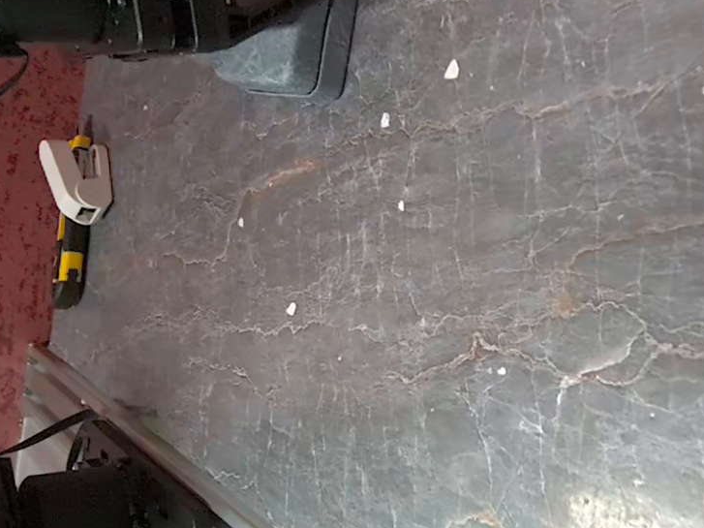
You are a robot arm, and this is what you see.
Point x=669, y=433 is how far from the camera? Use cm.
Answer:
19.6 cm
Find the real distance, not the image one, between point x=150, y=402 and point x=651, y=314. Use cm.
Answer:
41.1 cm
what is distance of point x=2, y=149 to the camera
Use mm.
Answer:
742 mm
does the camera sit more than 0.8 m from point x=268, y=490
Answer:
no
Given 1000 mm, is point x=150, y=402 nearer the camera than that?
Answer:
yes
